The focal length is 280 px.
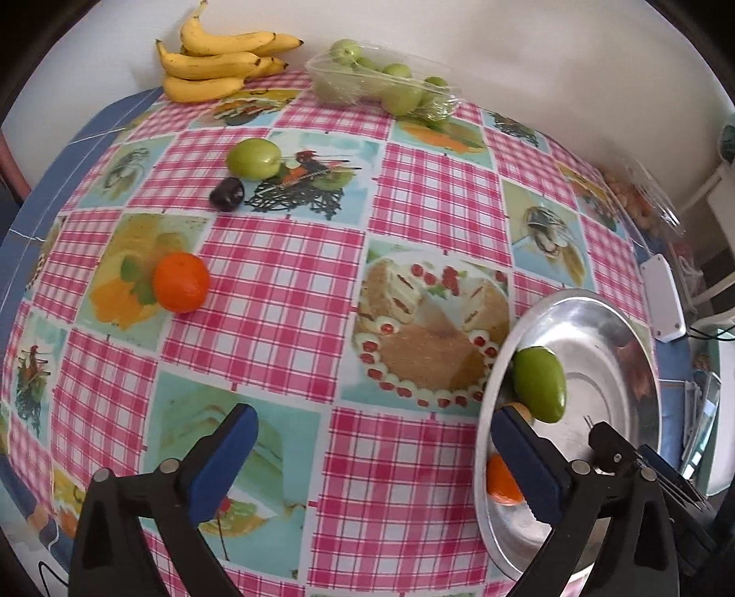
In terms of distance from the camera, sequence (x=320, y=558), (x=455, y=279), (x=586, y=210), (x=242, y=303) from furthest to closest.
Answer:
(x=586, y=210), (x=455, y=279), (x=242, y=303), (x=320, y=558)

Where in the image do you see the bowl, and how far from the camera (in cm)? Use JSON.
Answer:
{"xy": [597, 317], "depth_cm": 19.0}

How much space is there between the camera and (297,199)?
20.8 centimetres

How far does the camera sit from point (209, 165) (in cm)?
21.2

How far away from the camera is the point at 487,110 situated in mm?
321

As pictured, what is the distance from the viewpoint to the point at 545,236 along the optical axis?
9.40 inches

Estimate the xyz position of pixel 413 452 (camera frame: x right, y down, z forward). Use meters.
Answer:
(0.025, 0.078, 0.159)

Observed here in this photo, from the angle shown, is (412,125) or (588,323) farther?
(412,125)

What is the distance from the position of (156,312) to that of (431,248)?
0.213 meters

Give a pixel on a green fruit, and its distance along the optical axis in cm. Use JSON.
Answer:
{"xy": [254, 159], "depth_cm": 18.4}

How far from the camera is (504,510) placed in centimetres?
14.9

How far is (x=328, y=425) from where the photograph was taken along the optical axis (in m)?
0.158

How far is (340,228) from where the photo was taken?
0.203 meters

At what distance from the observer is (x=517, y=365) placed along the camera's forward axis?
165 mm

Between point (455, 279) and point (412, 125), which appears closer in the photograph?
point (455, 279)

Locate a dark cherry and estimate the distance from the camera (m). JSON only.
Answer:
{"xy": [226, 194], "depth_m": 0.179}

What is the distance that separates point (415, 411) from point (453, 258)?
0.118 metres

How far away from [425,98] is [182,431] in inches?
14.71

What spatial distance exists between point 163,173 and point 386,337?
0.283 m

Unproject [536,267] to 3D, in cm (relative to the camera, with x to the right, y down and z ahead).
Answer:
(14.9, -5.1, 22.1)
